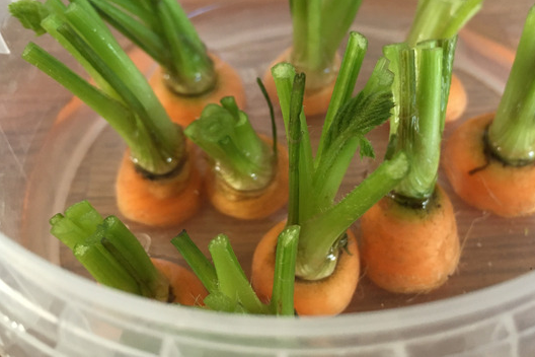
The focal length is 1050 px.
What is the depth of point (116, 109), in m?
0.268
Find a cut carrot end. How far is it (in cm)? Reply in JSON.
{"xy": [499, 174], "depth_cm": 28.4}
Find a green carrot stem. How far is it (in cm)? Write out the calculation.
Location: (106, 75)
Opposite edges: (37, 2), (177, 164)
Apparent size = √((177 − 37)² + (164 − 2)²) = 214 px
True size ≈ 5.4 cm
Distance from the camera = focal length × true size ÷ apparent size = 1050 × 5.4 ÷ 214 = 26.5 cm
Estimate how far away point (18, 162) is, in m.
0.299
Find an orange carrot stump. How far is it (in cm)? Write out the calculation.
Location: (325, 179)
Opposite edges: (307, 314), (354, 32)
Apparent size = √((354 − 307)² + (314 − 32)²) = 286 px
True size ≈ 6.6 cm
Distance from the camera = focal length × true size ÷ apparent size = 1050 × 6.6 ÷ 286 = 24.2 cm
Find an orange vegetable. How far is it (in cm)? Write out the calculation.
Location: (416, 199)
Opposite edges: (406, 292), (427, 41)
Apparent size = √((427 − 406)² + (292 − 41)²) = 252 px
True size ≈ 6.5 cm
Distance from the camera = focal length × true size ÷ apparent size = 1050 × 6.5 ÷ 252 = 27.1 cm
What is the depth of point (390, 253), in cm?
27.1
